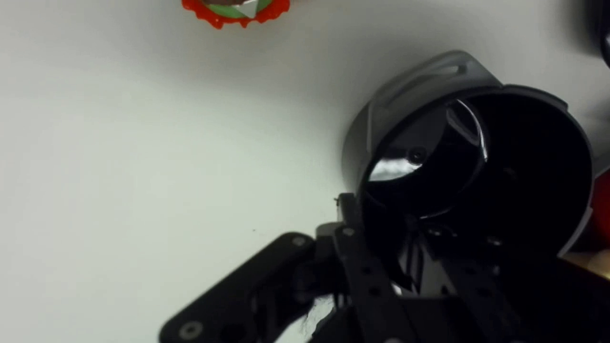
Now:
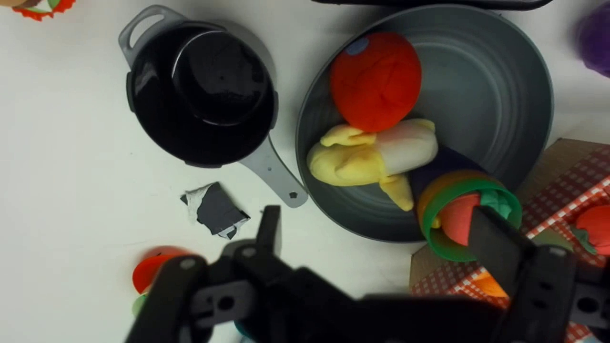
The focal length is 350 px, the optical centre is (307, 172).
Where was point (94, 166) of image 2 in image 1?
[192, 238]
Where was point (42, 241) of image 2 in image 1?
[71, 330]
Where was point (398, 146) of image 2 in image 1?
out of view
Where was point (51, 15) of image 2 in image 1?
[244, 22]
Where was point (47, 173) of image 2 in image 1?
[120, 237]
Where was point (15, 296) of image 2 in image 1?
out of view
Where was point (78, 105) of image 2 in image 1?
[206, 152]
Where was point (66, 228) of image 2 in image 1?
[115, 317]
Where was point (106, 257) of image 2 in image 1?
out of view
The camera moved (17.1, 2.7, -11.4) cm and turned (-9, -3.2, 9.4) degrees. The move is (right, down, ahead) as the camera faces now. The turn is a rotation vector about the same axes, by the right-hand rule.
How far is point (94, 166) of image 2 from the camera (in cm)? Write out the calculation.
Same point in image 1: (192, 238)
Lens distortion: small
Corrected for the turn = (192, 238) rotated by (9, 3.2, -9.4) degrees = (223, 197)
Parallax in x = 223 − 94 = 129 px
Pixels from centre = 223 − 307 = -84 px
Depth = (focal length × move right − pixels from centre × move ahead) / parallax = (350 × 17.1 − (-84) × (-11.4)) / 129 = (5985 − 957.6) / 129 = 5027.4 / 129 = 39.0 cm
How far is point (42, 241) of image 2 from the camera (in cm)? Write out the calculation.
Same point in image 1: (71, 330)
Lens distortion: small
Corrected for the turn = (71, 330) rotated by (9, 3.2, -9.4) degrees = (133, 295)
Parallax in x = 133 − 42 = 91 px
Pixels from centre = 133 − 307 = -174 px
Depth = (focal length × move right − pixels from centre × move ahead) / parallax = (350 × 17.1 − (-174) × (-11.4)) / 91 = (5985 − 1983.6) / 91 = 4001.4 / 91 = 44.0 cm
